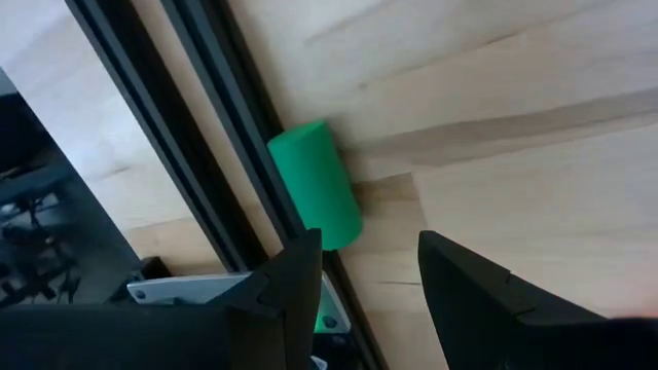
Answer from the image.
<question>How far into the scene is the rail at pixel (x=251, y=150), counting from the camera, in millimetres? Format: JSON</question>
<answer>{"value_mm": 190}</answer>
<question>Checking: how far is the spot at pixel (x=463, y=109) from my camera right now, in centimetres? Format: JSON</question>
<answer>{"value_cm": 14.7}</answer>
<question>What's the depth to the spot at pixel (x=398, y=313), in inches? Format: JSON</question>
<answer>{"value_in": 8.5}</answer>
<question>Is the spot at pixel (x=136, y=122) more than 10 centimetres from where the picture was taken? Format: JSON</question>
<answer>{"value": true}</answer>
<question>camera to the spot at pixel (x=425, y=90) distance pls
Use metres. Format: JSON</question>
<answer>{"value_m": 0.149}</answer>
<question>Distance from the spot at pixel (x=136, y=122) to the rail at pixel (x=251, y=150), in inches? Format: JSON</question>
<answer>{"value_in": 3.6}</answer>
